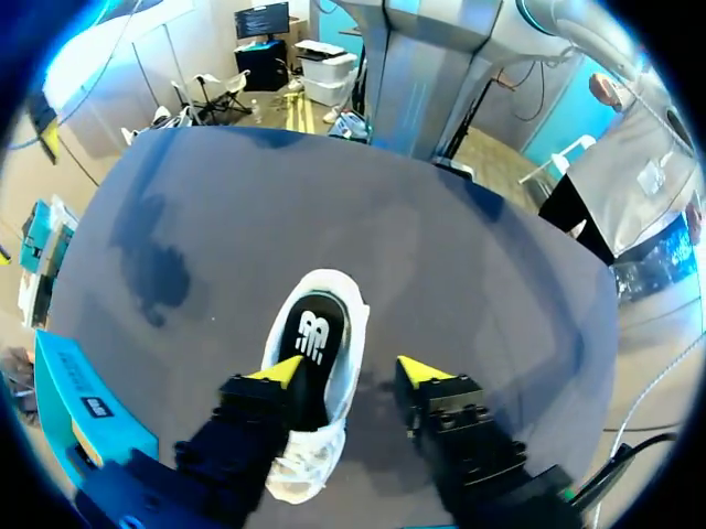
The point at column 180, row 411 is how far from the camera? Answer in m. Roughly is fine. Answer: 0.23 meters
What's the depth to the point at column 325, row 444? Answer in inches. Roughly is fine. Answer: 6 inches
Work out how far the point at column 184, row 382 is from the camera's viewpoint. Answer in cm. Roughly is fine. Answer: 25 centimeters
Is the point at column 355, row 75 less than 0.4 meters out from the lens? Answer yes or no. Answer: no
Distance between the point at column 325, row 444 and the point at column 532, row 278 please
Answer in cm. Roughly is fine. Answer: 42 centimeters
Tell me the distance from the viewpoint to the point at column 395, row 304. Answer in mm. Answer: 310 millimeters
